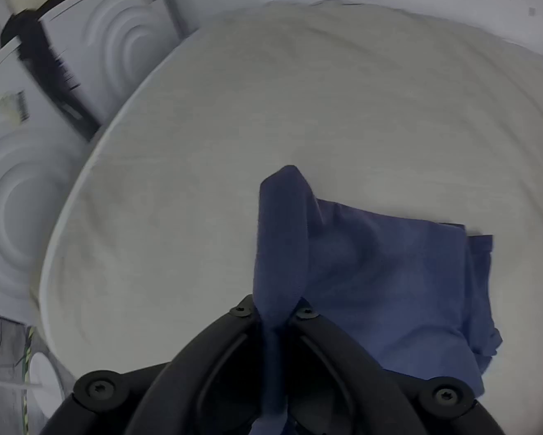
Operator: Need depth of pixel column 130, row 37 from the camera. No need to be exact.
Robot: 54 cm
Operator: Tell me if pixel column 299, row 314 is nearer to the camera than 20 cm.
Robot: yes
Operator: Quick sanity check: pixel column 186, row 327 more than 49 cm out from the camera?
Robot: no
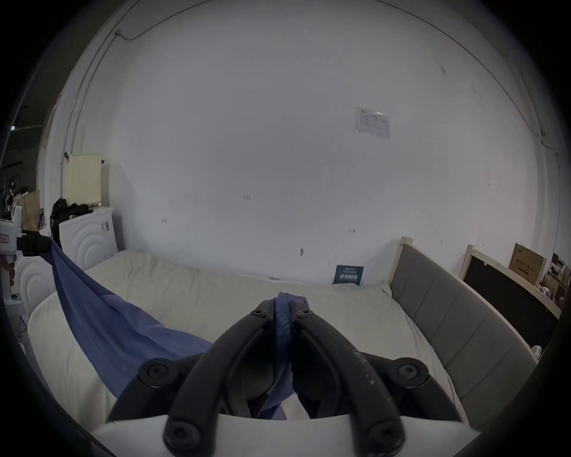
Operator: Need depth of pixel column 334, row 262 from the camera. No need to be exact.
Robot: 97 cm
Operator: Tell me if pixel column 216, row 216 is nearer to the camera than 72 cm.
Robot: no
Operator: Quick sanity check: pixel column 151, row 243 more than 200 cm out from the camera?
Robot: no
